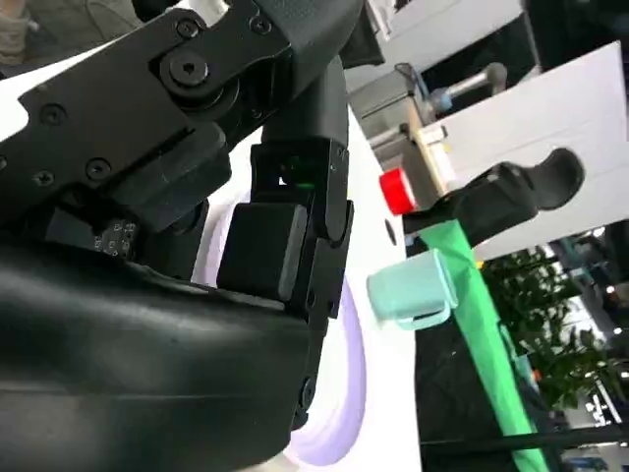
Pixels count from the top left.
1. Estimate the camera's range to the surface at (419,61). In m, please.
Approx. 3.065 m
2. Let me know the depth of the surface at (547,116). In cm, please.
Approx. 204.5 cm
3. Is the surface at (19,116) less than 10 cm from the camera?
No
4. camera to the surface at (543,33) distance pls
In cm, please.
Approx. 329.9 cm
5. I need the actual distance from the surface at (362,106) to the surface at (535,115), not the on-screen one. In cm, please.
Approx. 100.4 cm
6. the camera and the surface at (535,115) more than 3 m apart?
No
